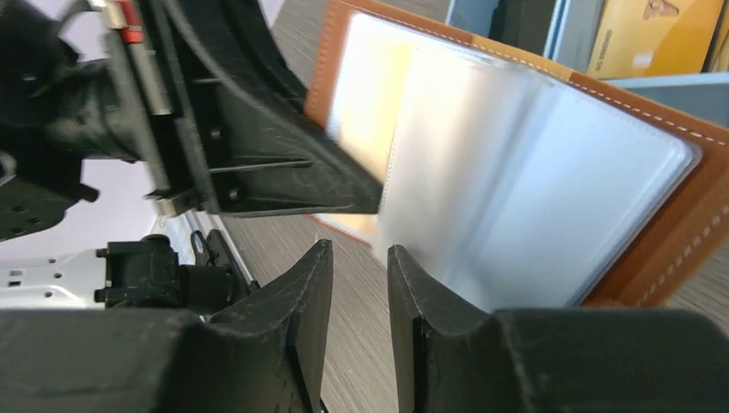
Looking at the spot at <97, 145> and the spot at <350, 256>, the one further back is the spot at <350, 256>.
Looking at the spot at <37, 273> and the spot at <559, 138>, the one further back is the spot at <37, 273>.
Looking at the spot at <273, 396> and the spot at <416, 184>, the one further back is the spot at <416, 184>.
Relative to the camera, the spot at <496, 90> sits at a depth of 0.117 meters.
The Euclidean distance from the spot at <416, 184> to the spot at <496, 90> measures 0.045 meters.
